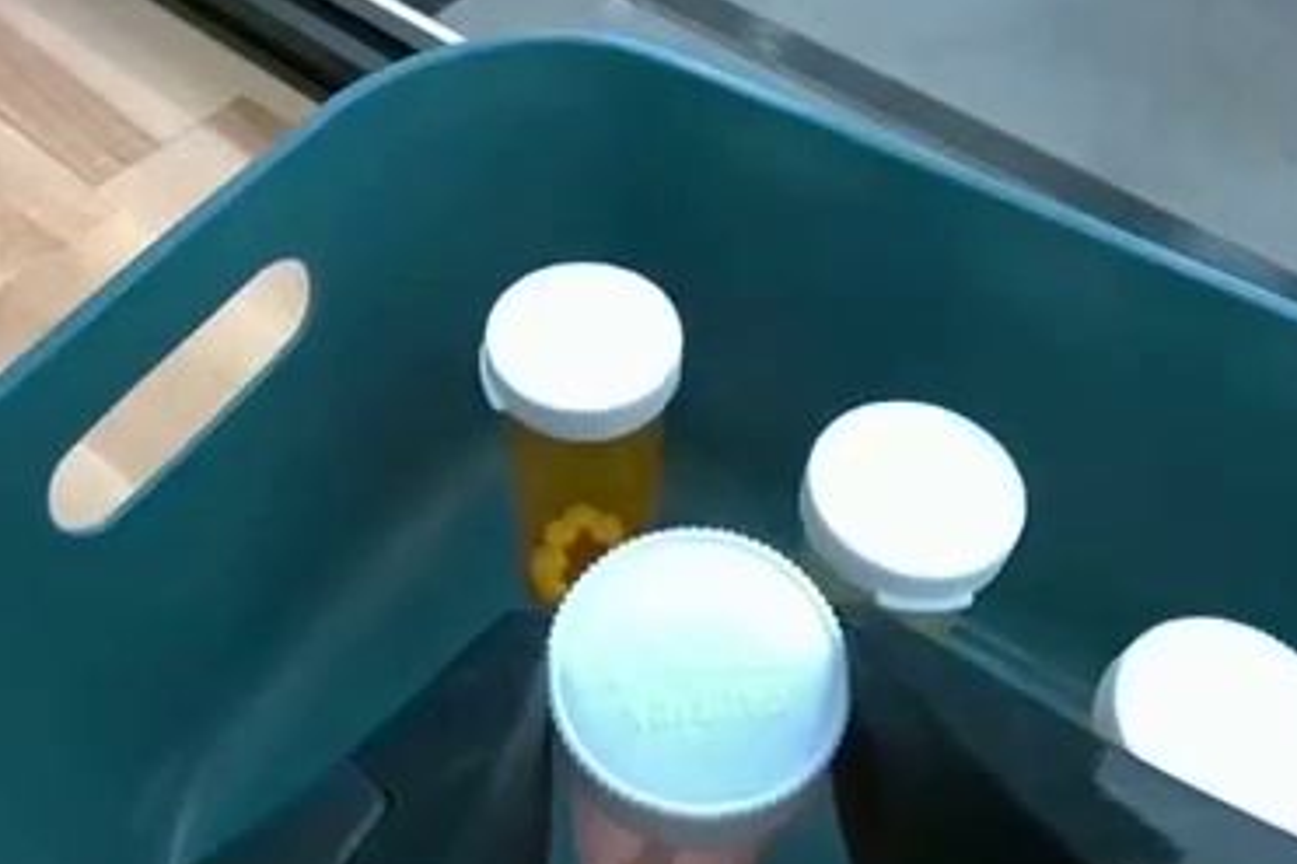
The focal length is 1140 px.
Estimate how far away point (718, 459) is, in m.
0.203
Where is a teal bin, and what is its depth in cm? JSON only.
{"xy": [29, 701], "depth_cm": 14.1}
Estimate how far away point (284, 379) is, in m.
0.161
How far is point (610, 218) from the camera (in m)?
0.176
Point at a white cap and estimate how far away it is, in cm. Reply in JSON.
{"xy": [697, 669], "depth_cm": 9.4}
